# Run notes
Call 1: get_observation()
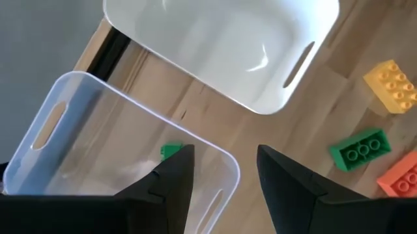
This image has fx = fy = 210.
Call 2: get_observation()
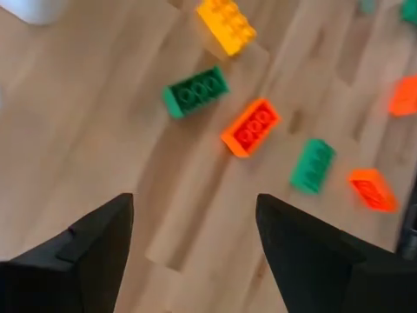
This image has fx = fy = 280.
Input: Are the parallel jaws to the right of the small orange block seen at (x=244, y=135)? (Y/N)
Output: N
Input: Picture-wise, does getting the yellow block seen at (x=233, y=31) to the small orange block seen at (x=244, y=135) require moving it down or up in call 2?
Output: down
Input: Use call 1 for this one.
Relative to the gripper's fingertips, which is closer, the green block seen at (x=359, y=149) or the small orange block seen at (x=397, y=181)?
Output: the green block
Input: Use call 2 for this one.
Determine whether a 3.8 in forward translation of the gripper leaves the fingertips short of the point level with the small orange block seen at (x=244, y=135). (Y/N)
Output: Y
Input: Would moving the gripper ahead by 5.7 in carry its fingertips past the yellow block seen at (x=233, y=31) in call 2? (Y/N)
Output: N
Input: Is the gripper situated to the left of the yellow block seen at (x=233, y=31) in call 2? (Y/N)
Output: Y
